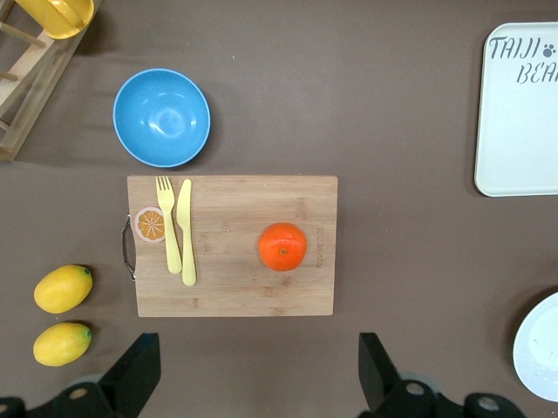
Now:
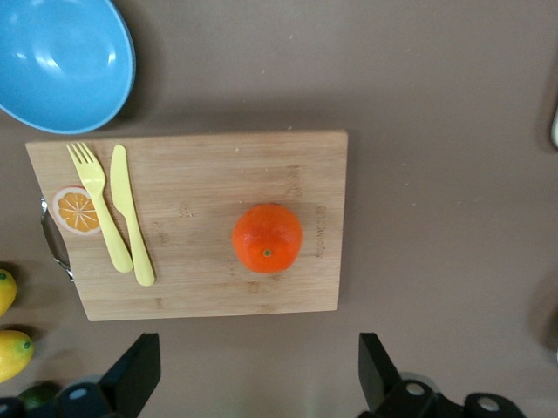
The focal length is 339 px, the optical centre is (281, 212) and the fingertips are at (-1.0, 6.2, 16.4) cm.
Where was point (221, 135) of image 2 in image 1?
[254, 175]
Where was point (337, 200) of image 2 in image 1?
[331, 224]
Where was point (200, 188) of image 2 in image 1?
[237, 211]
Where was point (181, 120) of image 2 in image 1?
[229, 166]
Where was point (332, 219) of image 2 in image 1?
[328, 238]
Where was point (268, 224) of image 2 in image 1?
[284, 232]
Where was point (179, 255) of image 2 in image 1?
[216, 262]
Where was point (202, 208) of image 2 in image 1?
[237, 226]
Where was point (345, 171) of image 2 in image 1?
[336, 203]
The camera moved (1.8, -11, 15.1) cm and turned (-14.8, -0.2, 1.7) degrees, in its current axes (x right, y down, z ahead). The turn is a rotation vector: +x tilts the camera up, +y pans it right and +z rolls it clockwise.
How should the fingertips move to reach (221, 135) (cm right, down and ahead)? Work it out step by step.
Same point in image 1: (254, 175)
Lens distortion: small
Corrected for the turn = (254, 175) rotated by (14.8, 0.2, -1.7) degrees = (251, 83)
Disparity in y = 83 - 135 = -52 px
Pixels from centre = 83 - 212 = -129 px
Depth = (focal length × move down - pixels from centre × move ahead) / disparity = (339 × (-11) - (-129) × 15.1) / (-52) = (-3729 - (-1947.9)) / (-52) = -1781.1 / (-52) = 34.3 cm
Right of the camera ≈ -6.2 cm
Down from the camera ≈ -7.8 cm
From the fingertips = (right, down, depth) - fingertips = (-6.2, -7.8, 34.3) - (-1.0, 6.2, 16.4) = (-5.2, -14.0, 17.9) cm
Would the fingertips close on that exact spot? no
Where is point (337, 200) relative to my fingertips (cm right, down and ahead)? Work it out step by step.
Same point in image 1: (331, 224)
Lens distortion: small
Corrected for the turn = (331, 224) rotated by (14.8, 0.2, -1.7) degrees = (333, 134)
Disparity in y = 134 - 200 = -66 px
Pixels from centre = 134 - 212 = -78 px
Depth = (focal length × move down - pixels from centre × move ahead) / disparity = (339 × (-11) - (-78) × 15.1) / (-66) = (-3729 - (-1177.8)) / (-66) = -2551.2 / (-66) = 38.7 cm
Right of the camera = (x - centre x) × depth / focal length = (337 - 281) × 38.7 / 339 = 6.4 cm
Down from the camera = (y - centre y) × depth / focal length = (200 - 212) × 38.7 / 339 = -1.4 cm
From the fingertips = (right, down, depth) - fingertips = (6.4, -1.4, 38.7) - (-1.0, 6.2, 16.4) = (7.4, -7.6, 22.3) cm
Would the fingertips close on that exact spot? no
